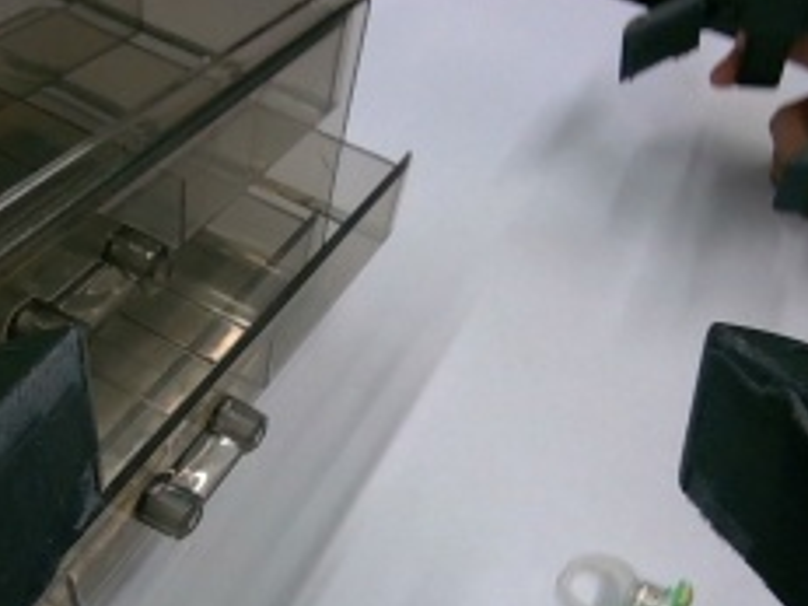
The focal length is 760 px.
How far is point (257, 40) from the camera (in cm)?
17.1
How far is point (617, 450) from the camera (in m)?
0.25
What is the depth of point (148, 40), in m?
0.22
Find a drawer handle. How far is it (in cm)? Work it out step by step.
Position in the image: (183, 488)
Edges: (156, 526), (248, 407)
Size in pixels = √((248 − 156)² + (526 − 407)²) = 150 px
Real size ≈ 3.2 cm
Depth = focal length × real size ÷ size in pixels = 760 × 3.2 ÷ 150 = 16.2 cm
